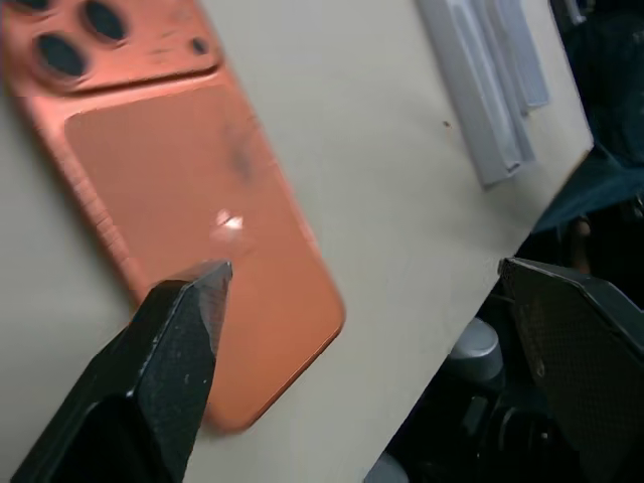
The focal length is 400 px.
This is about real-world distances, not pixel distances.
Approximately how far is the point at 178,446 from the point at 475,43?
1.056 feet

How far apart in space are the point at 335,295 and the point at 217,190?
59 mm

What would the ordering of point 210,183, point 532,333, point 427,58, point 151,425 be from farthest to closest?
point 427,58
point 210,183
point 532,333
point 151,425

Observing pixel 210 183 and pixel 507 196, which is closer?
pixel 210 183

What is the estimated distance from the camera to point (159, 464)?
61mm

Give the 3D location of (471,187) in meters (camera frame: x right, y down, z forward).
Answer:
(0.099, -0.037, 0.264)

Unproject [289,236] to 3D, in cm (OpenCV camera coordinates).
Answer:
(-1.2, -0.2, 14.1)

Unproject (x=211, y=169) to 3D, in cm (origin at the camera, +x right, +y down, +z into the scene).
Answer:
(-3.5, -2.3, 12.4)

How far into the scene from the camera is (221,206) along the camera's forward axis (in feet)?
0.409

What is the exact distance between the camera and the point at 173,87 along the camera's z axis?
119 millimetres

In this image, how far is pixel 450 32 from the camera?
10.40 inches

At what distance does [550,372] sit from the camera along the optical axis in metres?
0.078

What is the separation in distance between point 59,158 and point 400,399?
163mm

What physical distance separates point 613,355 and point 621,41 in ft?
3.528

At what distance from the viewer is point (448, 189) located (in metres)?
0.245

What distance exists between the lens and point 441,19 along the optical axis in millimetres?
262

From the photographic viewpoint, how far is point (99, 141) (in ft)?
0.333

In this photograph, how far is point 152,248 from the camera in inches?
4.20

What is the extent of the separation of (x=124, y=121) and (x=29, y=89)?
0.021 metres

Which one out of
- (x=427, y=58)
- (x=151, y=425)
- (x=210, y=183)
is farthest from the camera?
(x=427, y=58)

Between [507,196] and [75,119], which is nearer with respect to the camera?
[75,119]

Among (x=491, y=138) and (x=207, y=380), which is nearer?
(x=207, y=380)

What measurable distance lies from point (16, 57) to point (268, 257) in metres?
0.083
